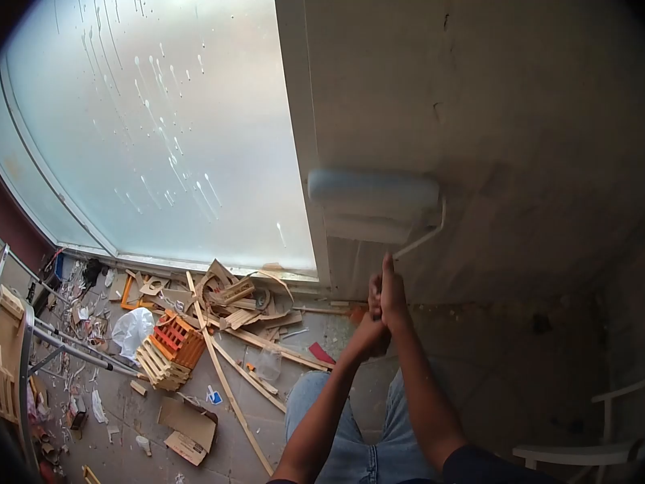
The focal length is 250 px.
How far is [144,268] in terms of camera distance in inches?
41.84

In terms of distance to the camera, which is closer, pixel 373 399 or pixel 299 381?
pixel 299 381

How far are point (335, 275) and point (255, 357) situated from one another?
450 mm

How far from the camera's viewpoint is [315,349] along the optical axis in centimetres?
85.8

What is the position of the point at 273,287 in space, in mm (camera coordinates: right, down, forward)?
(-190, 176, 937)

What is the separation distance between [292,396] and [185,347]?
48.6 centimetres

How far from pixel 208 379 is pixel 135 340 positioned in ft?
1.36

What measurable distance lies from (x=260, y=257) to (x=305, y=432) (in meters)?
0.68

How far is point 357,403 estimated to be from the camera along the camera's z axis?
0.76 metres

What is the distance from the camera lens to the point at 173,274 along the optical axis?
1.00 m

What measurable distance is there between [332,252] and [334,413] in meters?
0.42

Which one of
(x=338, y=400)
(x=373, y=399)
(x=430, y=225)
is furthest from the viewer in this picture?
(x=373, y=399)

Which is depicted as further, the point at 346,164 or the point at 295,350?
the point at 295,350

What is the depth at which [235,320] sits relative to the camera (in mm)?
879

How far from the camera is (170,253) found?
3.188ft

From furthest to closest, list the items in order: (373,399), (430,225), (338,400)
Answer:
1. (373,399)
2. (430,225)
3. (338,400)

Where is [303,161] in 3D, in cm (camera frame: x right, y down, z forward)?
(-3.8, -15.5, 45.9)

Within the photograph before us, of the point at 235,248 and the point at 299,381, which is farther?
the point at 235,248

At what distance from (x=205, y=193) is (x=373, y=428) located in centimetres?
97.6

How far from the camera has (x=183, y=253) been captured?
0.98 meters

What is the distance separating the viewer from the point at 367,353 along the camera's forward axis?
41.4cm

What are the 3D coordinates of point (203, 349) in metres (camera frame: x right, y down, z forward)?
(-0.485, 0.432, 0.849)

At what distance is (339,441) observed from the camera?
416 mm
